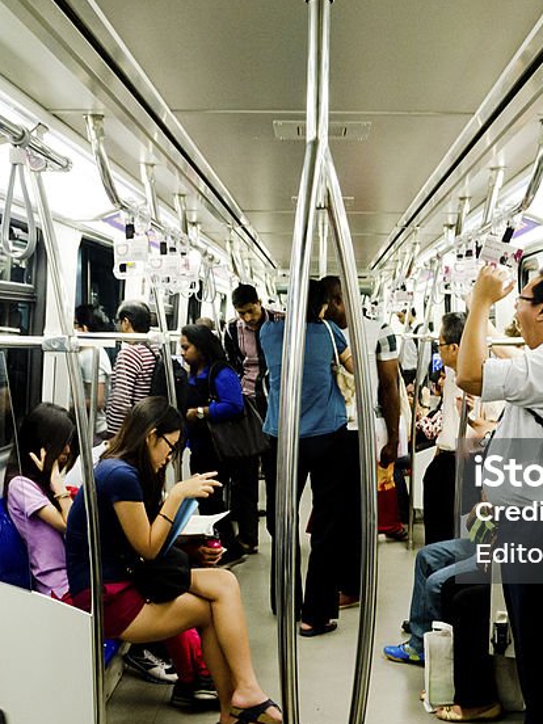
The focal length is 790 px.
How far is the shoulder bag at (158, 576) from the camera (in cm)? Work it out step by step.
Endpoints: (136, 588), (191, 566)
Actual size ~ 21.3 cm
Size in pixels = sqrt((191 - 136)**2 + (588 - 566)**2) = 59 px
Depth = focal length * actual size / size in pixels = 790 * 21.3 / 59 = 285.2 cm
